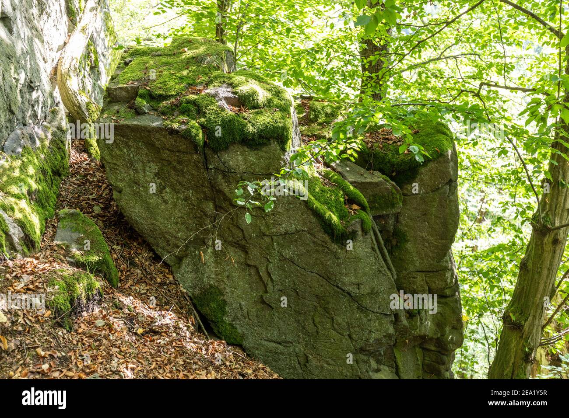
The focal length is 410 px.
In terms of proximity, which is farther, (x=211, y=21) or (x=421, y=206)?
(x=211, y=21)

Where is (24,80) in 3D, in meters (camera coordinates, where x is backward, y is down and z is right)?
(-6.46, -2.01, -4.05)

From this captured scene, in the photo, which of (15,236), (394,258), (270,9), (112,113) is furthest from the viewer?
(270,9)

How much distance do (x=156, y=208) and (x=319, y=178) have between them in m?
2.83

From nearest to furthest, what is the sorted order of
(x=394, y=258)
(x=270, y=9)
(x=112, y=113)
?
(x=112, y=113) < (x=394, y=258) < (x=270, y=9)

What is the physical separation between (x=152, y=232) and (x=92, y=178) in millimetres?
1970

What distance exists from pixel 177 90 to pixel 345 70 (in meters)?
5.49

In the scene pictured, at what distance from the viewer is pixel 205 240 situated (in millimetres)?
6664

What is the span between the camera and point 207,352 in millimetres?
5832

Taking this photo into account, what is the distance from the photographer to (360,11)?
10.6 metres

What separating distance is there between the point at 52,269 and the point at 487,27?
1142cm

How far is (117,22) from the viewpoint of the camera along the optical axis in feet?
69.9

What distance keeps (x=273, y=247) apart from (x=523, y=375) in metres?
5.38

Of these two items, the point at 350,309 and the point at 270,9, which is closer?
the point at 350,309

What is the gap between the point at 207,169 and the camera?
6.52m

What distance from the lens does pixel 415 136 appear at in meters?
8.39

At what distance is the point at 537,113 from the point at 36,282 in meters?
6.79

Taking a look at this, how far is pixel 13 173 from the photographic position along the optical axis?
5.64 meters

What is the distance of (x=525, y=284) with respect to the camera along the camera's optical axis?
25.8ft

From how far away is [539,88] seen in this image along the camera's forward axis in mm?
6621

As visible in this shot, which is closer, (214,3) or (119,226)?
(119,226)

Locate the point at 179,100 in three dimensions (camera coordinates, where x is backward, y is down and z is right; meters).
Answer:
(-6.85, -1.80, -1.73)

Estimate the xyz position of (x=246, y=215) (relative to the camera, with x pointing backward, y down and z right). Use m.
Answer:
(-4.80, 0.08, -0.44)
